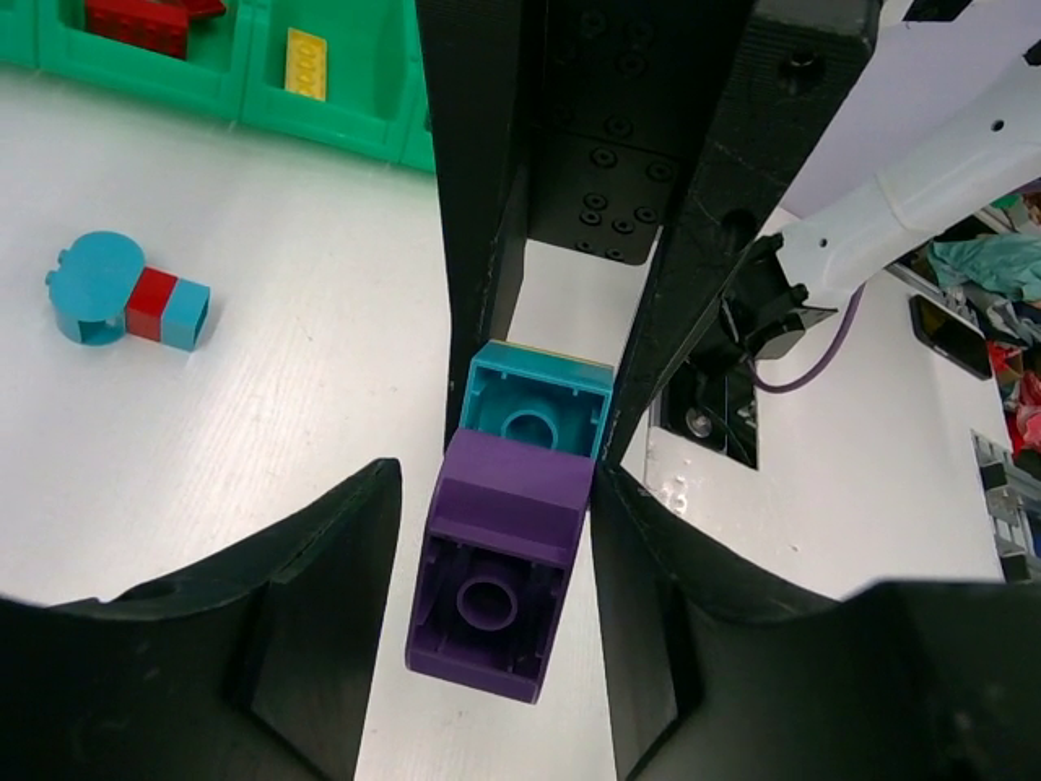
(1) With respect to the camera, is the purple lego seen at (x=508, y=508) moved farther or closer when it's brought to the green tray seen at (x=204, y=82)?
Solution: Farther.
(2) The yellow brick seen at (x=304, y=49) stays put; to reach it, must the teal lego seen at (x=532, y=397) move farther from the camera or closer to it?
Solution: Farther.
(3) Quick one: in the image, is the purple lego seen at (x=508, y=508) down or up from the green tray seen at (x=204, y=82)?
Solution: Down.
